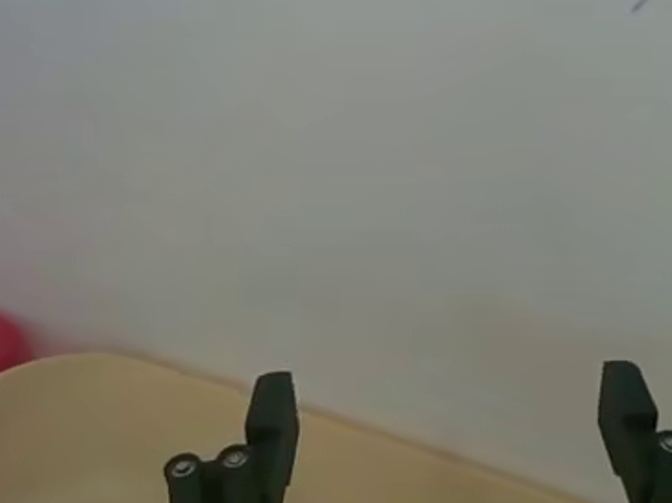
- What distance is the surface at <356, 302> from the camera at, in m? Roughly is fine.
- 0.29 m.
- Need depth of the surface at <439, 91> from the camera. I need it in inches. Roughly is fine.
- 9 in.
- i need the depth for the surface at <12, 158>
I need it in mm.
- 320 mm.
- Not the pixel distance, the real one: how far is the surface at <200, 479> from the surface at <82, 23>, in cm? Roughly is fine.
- 19 cm.
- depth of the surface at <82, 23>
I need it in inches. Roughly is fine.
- 11 in.
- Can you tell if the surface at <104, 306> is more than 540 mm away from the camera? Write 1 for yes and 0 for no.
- 0
